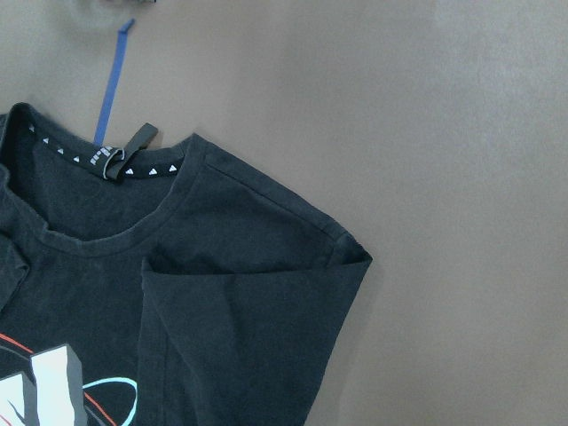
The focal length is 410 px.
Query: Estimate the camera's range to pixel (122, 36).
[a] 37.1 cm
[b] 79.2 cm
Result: [a]
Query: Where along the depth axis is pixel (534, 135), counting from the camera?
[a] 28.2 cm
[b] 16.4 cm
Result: [a]
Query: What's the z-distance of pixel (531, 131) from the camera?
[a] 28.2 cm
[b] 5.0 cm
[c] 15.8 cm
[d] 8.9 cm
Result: [a]
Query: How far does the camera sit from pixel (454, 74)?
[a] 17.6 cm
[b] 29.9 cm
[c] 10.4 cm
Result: [b]
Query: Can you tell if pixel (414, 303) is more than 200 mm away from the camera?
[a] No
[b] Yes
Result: [b]
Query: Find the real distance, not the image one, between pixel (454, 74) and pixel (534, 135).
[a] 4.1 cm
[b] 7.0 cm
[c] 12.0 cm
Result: [b]
